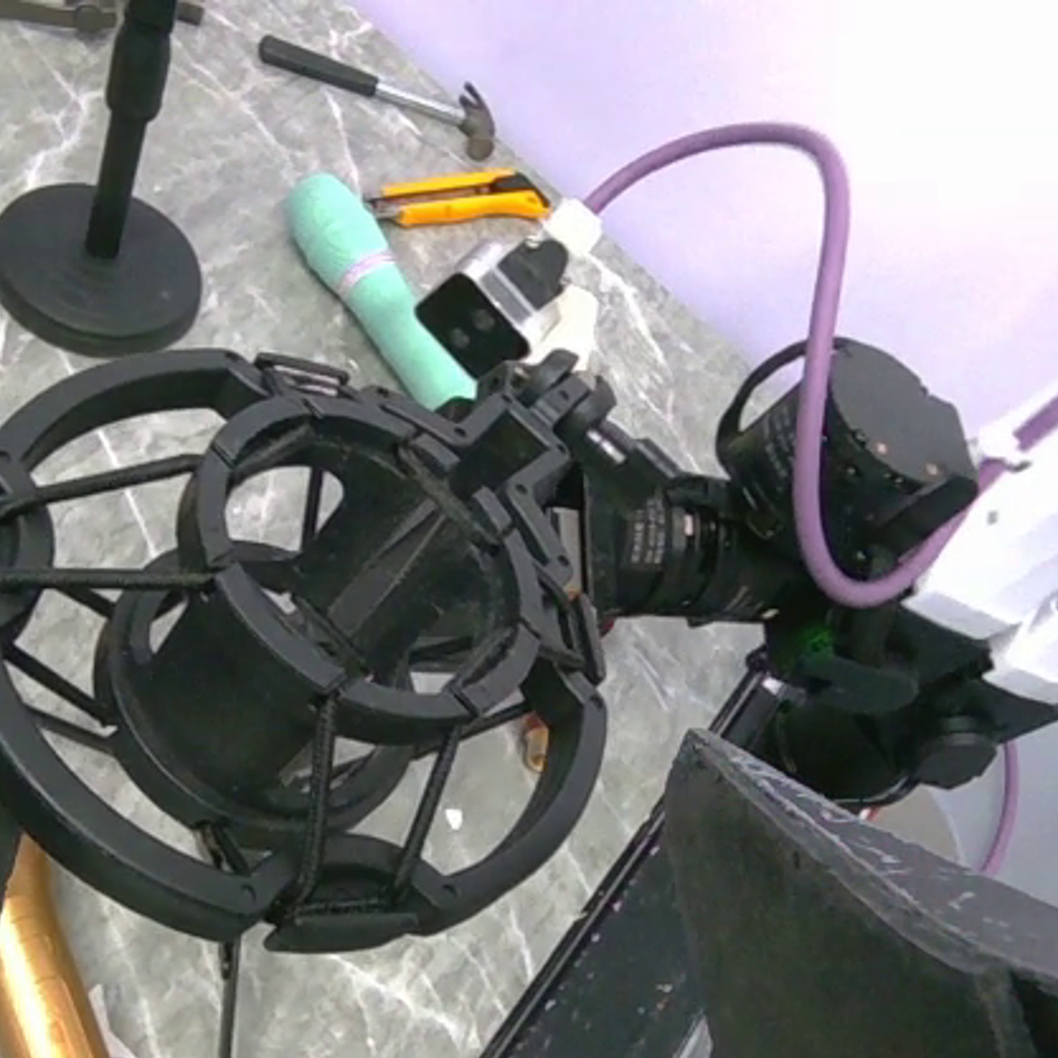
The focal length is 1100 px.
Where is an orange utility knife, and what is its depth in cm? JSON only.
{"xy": [490, 191], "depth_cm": 72.3}
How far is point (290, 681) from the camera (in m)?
0.133
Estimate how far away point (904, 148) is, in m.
0.654
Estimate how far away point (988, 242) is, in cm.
65.6
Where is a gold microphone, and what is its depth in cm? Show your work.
Location: (36, 1000)
Endpoints: (2, 1055), (96, 1025)
Size in the image = √((96 - 2)² + (1055 - 1025)²) = 99 px
Actual size ≈ 3.2 cm
Depth = focal length · actual size / size in the image = 1100 · 3.2 / 99 = 35.6 cm
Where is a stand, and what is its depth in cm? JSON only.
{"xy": [95, 272], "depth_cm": 55.6}
